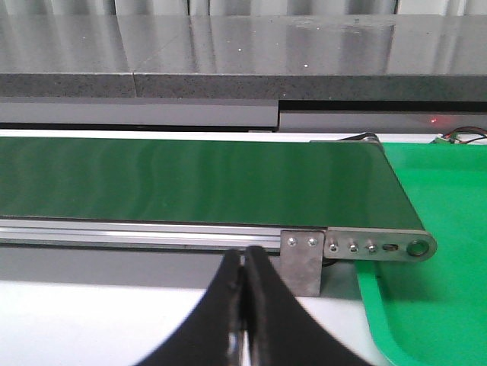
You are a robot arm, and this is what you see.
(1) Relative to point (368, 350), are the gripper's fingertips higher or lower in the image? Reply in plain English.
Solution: The gripper's fingertips are higher in the image.
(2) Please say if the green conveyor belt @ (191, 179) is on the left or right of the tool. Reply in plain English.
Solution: Relative to the gripper, the green conveyor belt @ (191, 179) is on the left.
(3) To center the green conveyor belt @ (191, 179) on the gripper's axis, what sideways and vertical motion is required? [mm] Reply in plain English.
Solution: To center the green conveyor belt @ (191, 179) on the tool axis, the gripper moves 50 millimeters to the left and 58 millimeters down.
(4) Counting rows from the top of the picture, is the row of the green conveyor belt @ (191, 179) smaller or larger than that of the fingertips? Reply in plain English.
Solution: The row number is smaller for the green conveyor belt @ (191, 179).
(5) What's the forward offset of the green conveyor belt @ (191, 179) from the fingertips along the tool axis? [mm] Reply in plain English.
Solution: To be level with the green conveyor belt @ (191, 179), the gripper must still advance 233 millimeters.
